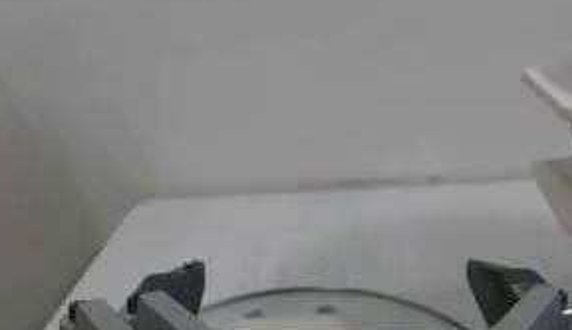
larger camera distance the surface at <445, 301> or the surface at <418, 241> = surface at <418, 241>
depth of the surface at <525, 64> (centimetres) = 64.9
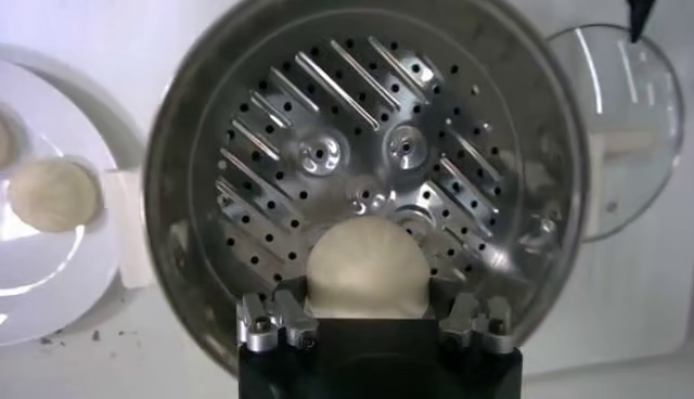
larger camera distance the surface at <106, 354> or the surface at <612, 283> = surface at <612, 283>
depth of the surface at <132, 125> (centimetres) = 39.4
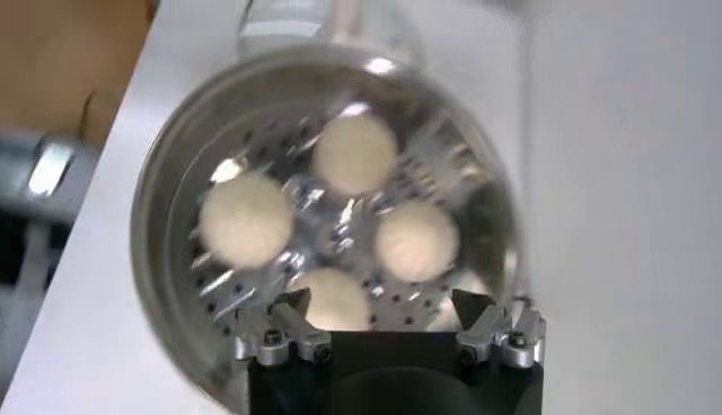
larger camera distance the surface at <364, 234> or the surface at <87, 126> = surface at <87, 126>
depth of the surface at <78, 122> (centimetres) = 114.1
